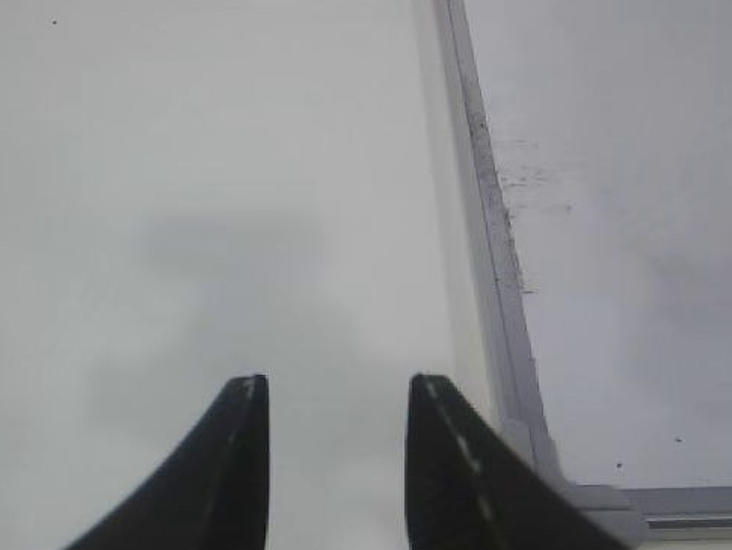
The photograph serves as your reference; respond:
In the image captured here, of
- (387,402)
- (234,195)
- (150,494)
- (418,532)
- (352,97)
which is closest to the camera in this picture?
(150,494)

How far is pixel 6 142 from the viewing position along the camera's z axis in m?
0.460

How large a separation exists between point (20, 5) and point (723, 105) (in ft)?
1.628

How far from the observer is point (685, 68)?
1.509 feet

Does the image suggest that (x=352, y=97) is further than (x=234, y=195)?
Yes

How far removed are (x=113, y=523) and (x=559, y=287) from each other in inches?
12.63

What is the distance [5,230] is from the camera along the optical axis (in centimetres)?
41.7

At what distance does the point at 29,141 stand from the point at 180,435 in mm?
237

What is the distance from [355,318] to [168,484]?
0.289 meters

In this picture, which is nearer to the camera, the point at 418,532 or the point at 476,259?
the point at 418,532

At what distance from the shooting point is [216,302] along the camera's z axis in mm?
382

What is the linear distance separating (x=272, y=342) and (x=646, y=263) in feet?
0.622

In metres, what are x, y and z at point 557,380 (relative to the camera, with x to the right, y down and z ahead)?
(0.086, 0.047, 0.345)

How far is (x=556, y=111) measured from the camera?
0.445 meters

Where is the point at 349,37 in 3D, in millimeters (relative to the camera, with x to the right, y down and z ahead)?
(-11, -165, 506)

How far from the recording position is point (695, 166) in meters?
0.414

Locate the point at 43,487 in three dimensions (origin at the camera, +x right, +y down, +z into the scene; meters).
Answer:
(-0.143, 0.093, 0.328)

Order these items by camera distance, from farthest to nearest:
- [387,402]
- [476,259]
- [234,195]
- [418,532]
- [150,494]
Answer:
[234,195], [476,259], [387,402], [418,532], [150,494]

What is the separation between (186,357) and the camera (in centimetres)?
36.4

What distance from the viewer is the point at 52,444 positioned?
339 millimetres

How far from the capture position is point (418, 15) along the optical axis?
516 millimetres

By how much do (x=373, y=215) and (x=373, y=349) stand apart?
8.5 centimetres

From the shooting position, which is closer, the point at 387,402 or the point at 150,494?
the point at 150,494
